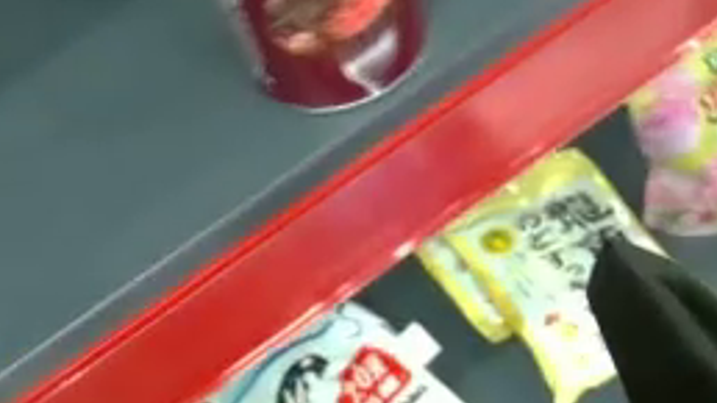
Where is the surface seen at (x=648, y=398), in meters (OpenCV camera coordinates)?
(0.036, 0.025, 0.122)

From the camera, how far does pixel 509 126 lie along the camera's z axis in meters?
0.330

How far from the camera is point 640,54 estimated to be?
13.72 inches

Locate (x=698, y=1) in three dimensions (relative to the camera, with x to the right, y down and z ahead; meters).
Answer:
(0.114, -0.067, 0.355)

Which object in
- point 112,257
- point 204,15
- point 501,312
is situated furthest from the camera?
point 501,312

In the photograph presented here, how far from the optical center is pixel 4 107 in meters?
0.367

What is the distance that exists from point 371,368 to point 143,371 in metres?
0.400

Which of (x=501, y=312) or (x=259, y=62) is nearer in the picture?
(x=259, y=62)

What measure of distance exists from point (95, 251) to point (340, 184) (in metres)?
0.086

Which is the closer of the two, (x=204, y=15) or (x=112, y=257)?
(x=112, y=257)

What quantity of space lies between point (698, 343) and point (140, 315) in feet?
0.678

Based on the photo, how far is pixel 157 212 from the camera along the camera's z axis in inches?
12.14

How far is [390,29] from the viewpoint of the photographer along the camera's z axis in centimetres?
30.0

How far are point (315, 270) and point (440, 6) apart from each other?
10.3 centimetres

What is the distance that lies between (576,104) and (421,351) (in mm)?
386

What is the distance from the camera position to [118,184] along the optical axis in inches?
12.67

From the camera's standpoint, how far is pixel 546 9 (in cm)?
32.9

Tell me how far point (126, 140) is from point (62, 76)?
2.26 inches

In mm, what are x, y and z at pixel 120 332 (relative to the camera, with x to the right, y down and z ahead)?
(-77, 42, 285)

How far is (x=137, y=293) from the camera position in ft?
0.950

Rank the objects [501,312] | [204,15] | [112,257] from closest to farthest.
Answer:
1. [112,257]
2. [204,15]
3. [501,312]

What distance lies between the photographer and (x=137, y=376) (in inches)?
11.41

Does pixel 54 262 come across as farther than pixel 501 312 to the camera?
No
